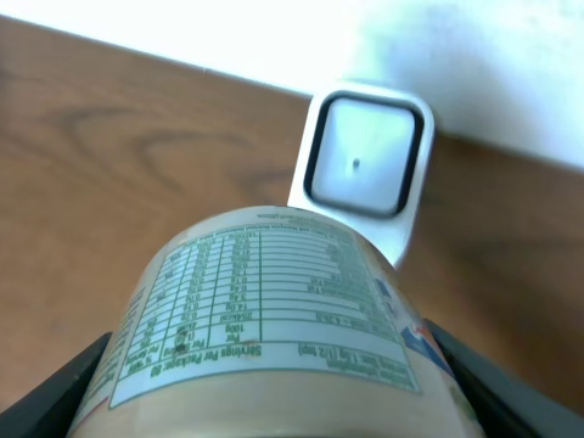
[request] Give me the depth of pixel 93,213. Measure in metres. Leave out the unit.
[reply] 0.340
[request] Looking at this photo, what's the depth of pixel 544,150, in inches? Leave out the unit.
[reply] 13.9
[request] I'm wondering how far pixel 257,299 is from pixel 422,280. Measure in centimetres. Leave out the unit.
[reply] 29.0
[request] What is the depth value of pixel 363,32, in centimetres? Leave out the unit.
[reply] 29.8
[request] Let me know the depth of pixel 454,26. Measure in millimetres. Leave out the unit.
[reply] 271
